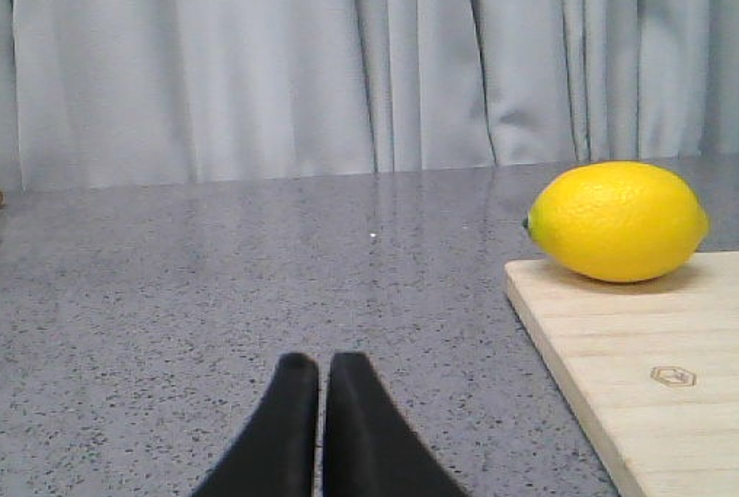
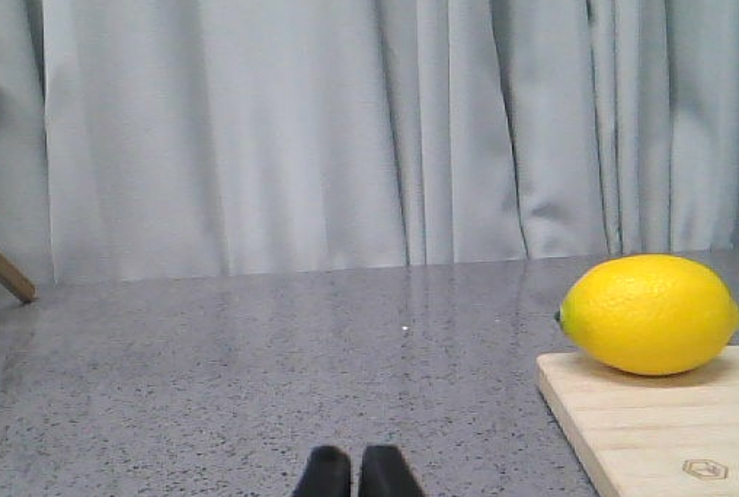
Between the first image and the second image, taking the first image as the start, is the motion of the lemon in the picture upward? no
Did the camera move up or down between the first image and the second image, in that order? up
